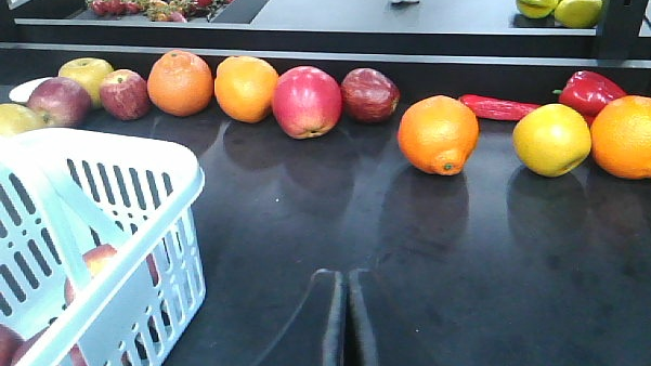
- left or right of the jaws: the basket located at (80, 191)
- left
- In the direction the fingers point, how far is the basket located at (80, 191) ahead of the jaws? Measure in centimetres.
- about 35.5 centimetres
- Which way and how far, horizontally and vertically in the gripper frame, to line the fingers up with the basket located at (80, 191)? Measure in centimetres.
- left by 24.0 centimetres; down by 11.8 centimetres
